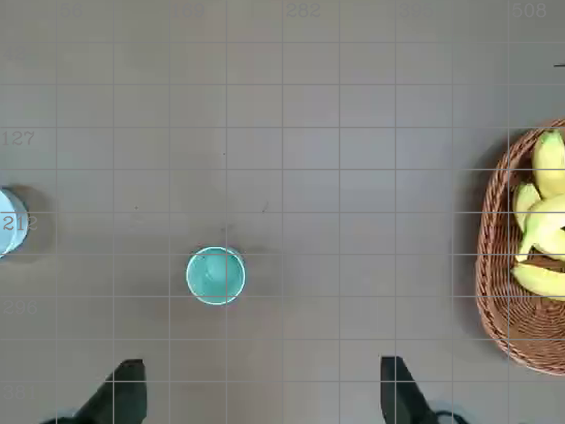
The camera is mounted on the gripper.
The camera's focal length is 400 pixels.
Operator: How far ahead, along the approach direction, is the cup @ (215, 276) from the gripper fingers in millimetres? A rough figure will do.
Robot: 422
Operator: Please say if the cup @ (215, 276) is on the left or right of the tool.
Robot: left
